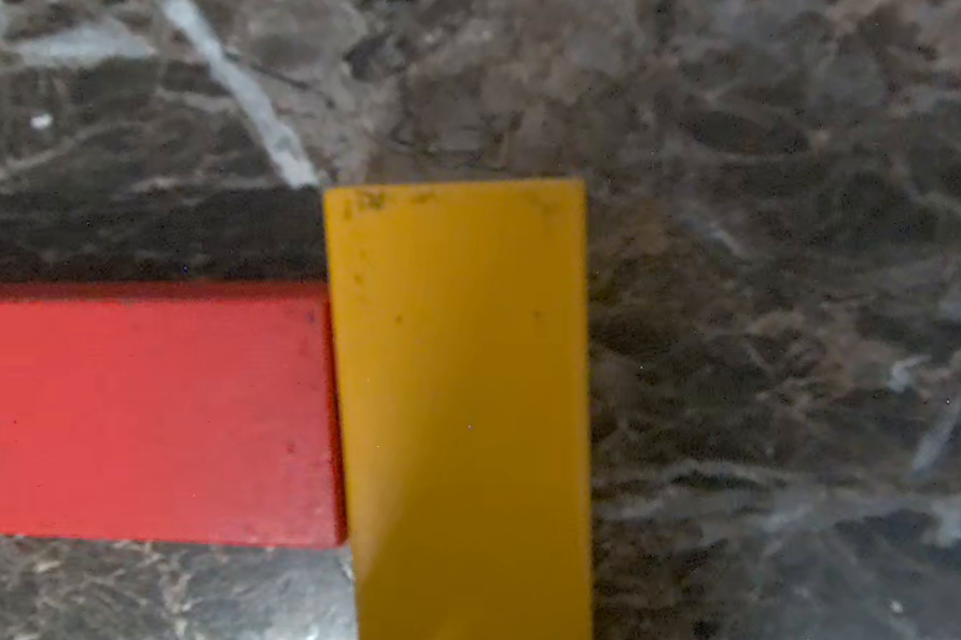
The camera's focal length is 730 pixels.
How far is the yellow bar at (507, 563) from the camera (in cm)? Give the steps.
Actual size: about 2.9 cm
Edges: (354, 567), (591, 562)
Size in the image = sqrt((591 - 354)^2 + (567 - 562)^2) = 237 px
Distance from the camera = focal length * actual size / size in the image = 730 * 2.9 / 237 = 8.9 cm
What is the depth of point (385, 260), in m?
0.08
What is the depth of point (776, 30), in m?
0.09
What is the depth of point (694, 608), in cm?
10.0
